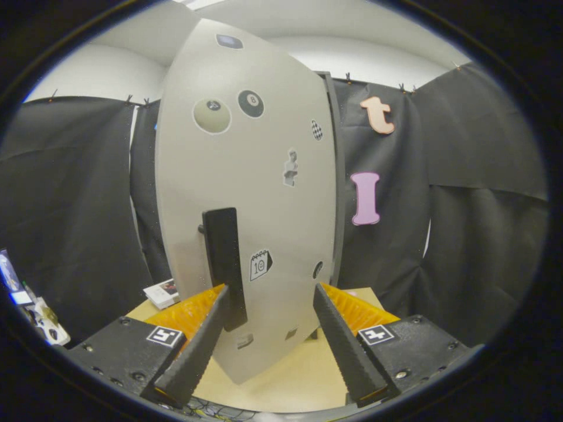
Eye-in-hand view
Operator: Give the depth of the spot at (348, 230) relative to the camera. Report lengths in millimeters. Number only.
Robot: 1024
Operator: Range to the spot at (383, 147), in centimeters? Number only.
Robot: 94.2
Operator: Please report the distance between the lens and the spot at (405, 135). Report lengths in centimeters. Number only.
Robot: 91.0
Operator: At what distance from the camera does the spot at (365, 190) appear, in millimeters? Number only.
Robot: 984
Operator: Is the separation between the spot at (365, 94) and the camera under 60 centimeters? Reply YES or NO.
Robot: NO
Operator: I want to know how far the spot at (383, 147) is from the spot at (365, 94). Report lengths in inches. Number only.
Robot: 16.6
